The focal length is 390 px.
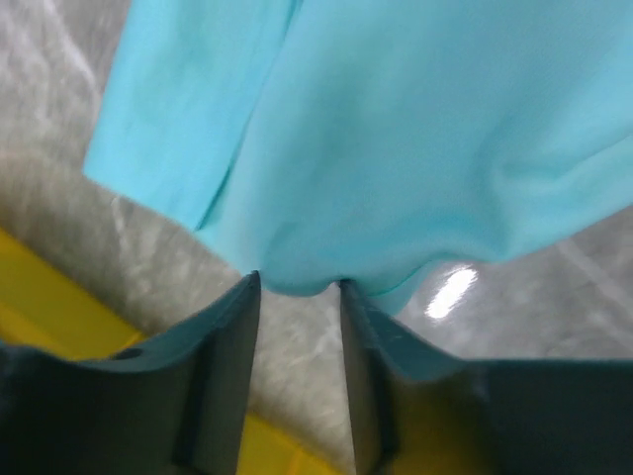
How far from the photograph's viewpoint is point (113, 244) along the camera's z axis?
23.3 cm

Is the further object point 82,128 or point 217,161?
point 82,128

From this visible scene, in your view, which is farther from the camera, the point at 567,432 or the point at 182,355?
the point at 182,355

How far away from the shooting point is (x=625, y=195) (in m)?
0.150

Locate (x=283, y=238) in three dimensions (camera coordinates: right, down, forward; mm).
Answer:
(-14, 0, 172)

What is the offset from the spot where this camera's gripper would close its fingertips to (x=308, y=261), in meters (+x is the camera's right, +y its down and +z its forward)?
(0.003, -0.008, 0.019)

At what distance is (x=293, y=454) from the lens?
242 millimetres

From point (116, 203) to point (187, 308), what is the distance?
0.245 feet

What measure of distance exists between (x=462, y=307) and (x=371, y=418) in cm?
15.0

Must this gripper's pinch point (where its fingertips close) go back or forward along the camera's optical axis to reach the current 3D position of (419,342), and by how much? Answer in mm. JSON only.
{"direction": "back", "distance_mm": 63}

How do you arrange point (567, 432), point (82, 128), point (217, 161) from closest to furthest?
1. point (567, 432)
2. point (217, 161)
3. point (82, 128)

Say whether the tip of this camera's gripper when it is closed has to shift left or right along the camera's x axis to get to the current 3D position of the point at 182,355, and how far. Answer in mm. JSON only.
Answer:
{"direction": "left", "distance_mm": 19}

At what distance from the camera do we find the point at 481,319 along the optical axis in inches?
7.95

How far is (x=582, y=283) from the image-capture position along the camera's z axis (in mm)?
186

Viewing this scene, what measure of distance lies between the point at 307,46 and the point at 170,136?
0.250ft

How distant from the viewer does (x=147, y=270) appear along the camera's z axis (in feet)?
0.769

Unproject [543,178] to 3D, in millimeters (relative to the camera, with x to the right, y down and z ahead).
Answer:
(91, -24, 153)

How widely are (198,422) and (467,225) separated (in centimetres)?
12.8

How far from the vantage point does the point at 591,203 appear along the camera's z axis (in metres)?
0.152

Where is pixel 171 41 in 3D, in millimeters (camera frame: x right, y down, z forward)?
(-62, -86, 165)

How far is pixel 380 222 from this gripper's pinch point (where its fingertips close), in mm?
44

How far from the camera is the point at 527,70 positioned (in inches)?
5.59

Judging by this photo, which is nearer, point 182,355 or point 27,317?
point 182,355

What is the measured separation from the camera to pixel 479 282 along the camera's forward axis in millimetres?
196

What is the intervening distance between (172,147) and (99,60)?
67mm

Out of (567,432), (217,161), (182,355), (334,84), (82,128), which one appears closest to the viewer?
(567,432)

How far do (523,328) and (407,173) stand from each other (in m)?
0.108
